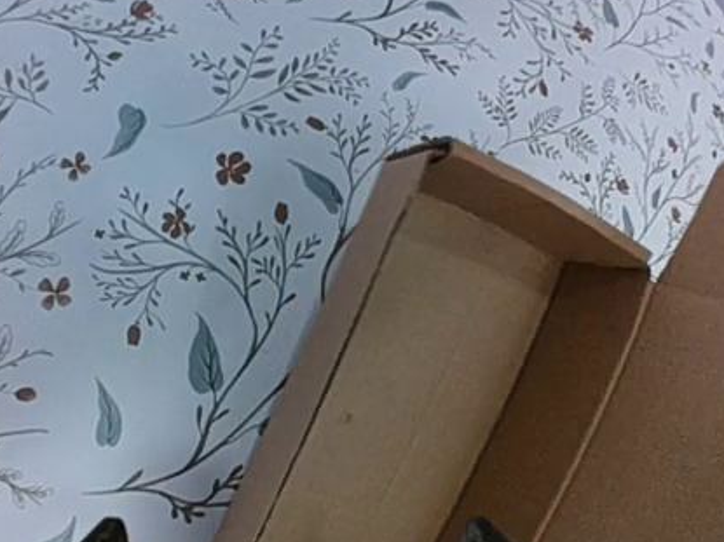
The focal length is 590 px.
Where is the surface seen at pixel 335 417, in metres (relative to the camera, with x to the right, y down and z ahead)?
(-0.010, 0.059, 0.233)

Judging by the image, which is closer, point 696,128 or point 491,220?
point 491,220

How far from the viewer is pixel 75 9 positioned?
24.0 cm

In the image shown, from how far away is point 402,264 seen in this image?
24.0cm

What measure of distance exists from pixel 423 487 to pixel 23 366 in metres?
0.172

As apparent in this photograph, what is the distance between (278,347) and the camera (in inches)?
9.65

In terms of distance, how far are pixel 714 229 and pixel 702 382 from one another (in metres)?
0.061

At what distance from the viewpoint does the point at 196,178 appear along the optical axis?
0.246m

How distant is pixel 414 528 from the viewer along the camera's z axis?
0.244 metres

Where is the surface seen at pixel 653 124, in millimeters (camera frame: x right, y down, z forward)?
(212, -102, 388)

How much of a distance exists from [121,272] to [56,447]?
7.5cm

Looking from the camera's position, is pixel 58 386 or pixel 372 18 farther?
pixel 372 18

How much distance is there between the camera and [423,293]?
24.4 centimetres

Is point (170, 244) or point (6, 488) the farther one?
point (170, 244)

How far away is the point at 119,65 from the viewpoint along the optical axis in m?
0.243

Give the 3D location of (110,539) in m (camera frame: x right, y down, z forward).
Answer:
(-0.038, 0.043, 0.081)

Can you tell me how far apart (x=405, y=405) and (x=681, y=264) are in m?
0.126

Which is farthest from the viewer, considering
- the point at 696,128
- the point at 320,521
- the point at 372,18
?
the point at 696,128

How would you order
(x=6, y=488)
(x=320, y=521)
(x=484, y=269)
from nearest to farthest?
1. (x=6, y=488)
2. (x=320, y=521)
3. (x=484, y=269)

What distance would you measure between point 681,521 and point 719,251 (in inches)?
3.94

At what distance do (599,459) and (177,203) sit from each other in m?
0.197

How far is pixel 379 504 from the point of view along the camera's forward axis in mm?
240

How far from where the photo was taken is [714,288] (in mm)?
198
